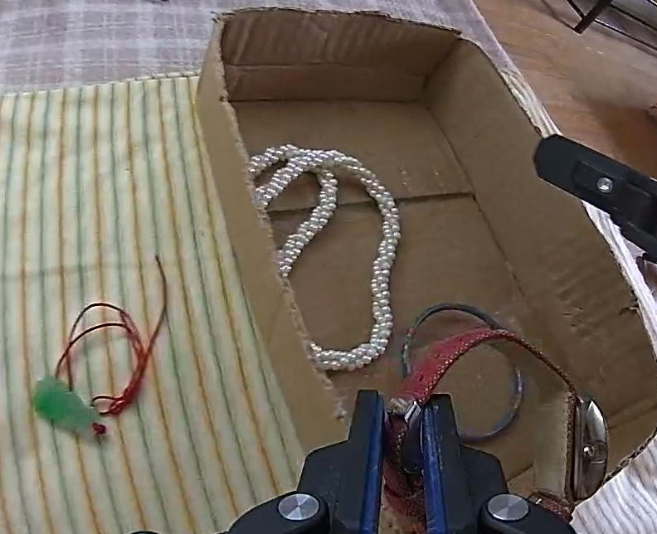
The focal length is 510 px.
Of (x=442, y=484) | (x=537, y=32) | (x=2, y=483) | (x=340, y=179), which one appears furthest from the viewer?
(x=537, y=32)

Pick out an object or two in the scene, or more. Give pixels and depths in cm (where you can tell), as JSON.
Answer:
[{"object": "pearl necklace", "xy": [382, 253]}, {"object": "red cord", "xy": [136, 381]}, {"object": "wristwatch", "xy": [589, 444], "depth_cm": 11.8}, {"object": "thin bangle", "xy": [512, 411]}, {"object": "open cardboard box", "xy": [224, 120], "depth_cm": 19.4}]

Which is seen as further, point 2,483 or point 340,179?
point 340,179

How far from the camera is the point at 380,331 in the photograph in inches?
8.95

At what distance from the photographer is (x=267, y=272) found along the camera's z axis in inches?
6.97

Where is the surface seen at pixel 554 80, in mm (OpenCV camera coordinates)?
(571, -492, 1168)

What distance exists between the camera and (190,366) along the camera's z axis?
7.86 inches

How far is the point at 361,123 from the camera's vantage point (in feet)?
0.974

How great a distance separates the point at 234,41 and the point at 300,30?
3.6 centimetres

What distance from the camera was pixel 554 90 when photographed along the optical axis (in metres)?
1.136

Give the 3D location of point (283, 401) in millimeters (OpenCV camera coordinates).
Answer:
(-20, 55, 207)

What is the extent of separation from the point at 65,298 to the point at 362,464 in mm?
158

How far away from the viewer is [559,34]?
1.368 m

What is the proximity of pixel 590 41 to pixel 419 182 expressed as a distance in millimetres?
1614

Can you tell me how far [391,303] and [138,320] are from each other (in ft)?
0.384

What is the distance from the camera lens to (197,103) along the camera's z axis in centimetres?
25.6

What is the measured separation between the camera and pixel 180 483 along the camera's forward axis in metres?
0.177

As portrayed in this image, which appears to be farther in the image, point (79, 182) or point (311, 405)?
point (79, 182)
